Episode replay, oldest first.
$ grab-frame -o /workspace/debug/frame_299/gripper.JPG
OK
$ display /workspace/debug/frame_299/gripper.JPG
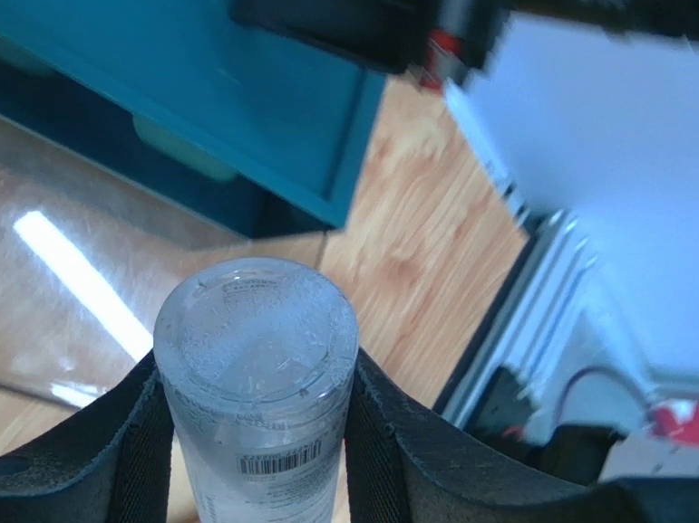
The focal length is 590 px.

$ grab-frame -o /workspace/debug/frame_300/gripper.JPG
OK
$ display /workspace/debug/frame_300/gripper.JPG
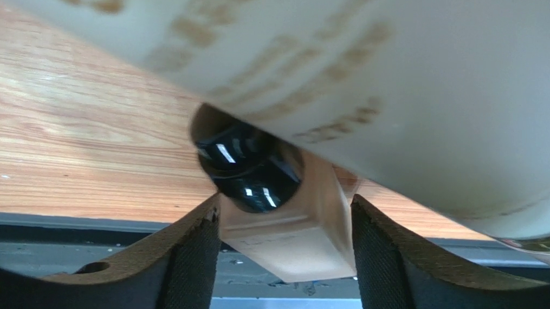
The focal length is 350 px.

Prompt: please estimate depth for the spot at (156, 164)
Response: Approx. 12.8 cm.

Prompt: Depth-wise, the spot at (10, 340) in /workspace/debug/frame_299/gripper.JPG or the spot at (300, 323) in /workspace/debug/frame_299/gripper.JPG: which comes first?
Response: The spot at (300, 323) in /workspace/debug/frame_299/gripper.JPG.

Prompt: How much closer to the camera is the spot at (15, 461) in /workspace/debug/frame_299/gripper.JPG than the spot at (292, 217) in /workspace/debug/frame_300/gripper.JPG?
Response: 2.7 cm.

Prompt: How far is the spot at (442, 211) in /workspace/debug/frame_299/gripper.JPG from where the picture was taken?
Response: Approx. 57.1 cm.

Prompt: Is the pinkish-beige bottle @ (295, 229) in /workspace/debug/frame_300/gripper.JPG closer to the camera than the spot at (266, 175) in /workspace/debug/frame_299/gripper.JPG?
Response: Yes.

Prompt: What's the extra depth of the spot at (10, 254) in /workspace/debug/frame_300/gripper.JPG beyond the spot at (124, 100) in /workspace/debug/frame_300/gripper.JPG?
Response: Approx. 11.0 cm.

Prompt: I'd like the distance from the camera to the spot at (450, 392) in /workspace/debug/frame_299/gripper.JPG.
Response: Approx. 56.8 cm.

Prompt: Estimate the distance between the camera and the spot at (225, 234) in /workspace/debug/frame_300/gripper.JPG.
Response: Approx. 10.2 cm.

